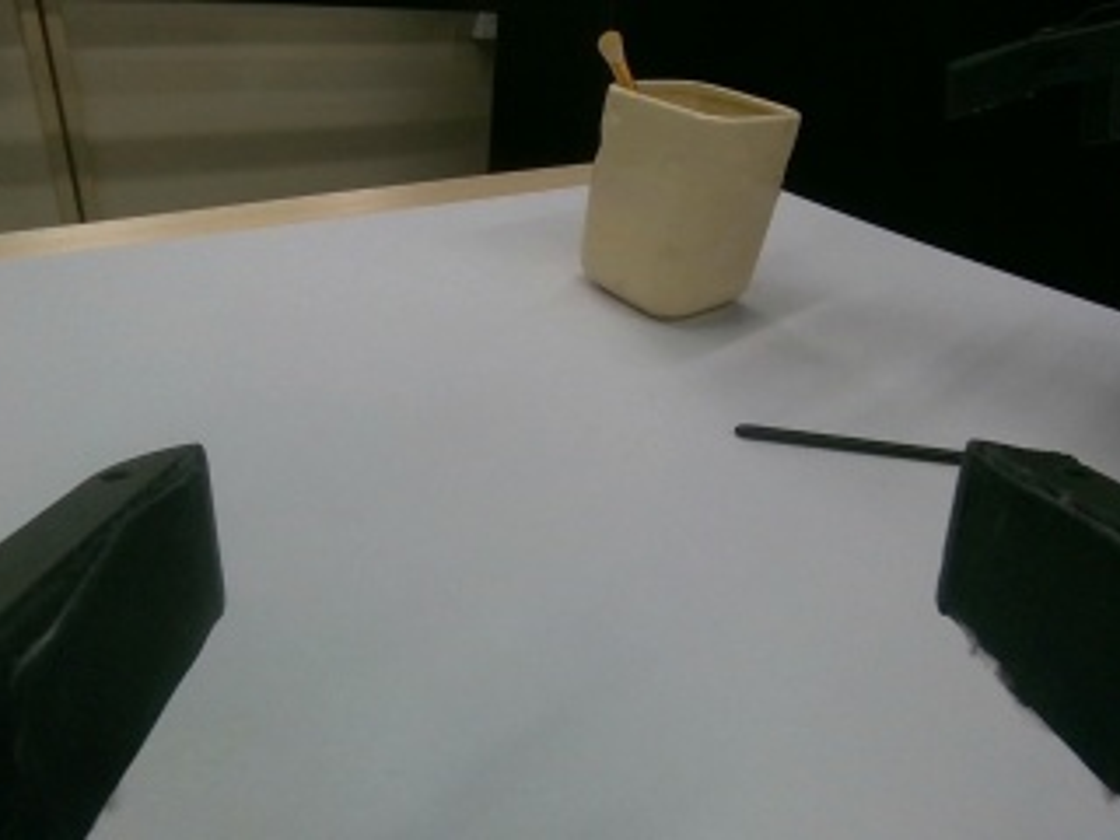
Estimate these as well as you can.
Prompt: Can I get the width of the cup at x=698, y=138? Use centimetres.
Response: 10

